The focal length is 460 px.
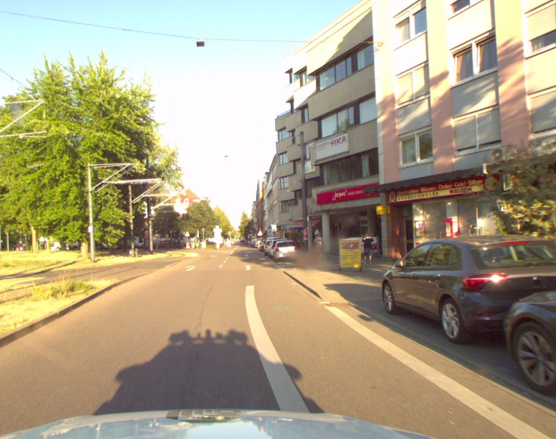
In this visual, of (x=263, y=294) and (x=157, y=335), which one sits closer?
(x=157, y=335)

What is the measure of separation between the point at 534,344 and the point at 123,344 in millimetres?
4954

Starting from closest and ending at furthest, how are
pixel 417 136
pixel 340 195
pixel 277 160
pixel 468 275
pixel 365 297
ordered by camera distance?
pixel 468 275 → pixel 365 297 → pixel 417 136 → pixel 340 195 → pixel 277 160

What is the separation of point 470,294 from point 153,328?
16.0ft

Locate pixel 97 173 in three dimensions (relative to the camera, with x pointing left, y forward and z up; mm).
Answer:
(13770, 32948, 3421)

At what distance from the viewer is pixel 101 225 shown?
34.6 m

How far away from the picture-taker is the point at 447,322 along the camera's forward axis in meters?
7.07

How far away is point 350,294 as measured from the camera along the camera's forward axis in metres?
12.2

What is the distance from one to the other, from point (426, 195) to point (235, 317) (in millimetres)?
15743

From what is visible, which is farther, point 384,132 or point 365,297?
point 384,132

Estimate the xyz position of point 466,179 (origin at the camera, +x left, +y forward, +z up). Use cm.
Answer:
(-755, 2085, 162)

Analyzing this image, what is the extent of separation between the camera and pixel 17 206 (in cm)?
3426

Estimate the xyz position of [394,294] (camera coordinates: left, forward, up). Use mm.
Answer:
(-2090, 9117, -1401)

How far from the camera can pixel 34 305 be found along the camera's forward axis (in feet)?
32.1

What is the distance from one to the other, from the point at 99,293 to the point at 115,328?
547cm

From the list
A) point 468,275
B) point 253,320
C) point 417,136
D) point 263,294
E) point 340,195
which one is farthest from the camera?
point 340,195

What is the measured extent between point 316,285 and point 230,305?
4.67 metres

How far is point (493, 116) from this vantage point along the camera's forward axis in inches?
788

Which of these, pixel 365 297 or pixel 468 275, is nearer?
pixel 468 275

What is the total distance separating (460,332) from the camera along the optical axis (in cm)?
662

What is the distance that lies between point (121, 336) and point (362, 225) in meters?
39.1

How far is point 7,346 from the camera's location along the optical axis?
6012 millimetres

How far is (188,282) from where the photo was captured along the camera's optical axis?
17.1 metres
